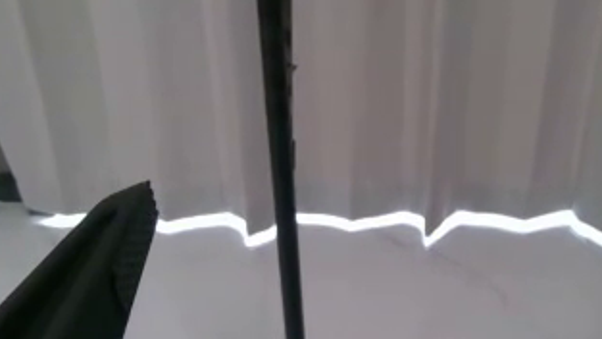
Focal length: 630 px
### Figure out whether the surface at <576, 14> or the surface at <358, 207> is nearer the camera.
surface at <576, 14>

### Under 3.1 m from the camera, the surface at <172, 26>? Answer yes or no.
yes

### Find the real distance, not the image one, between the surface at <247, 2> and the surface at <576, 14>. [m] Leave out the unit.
0.7

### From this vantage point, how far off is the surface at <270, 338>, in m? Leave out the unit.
1.1

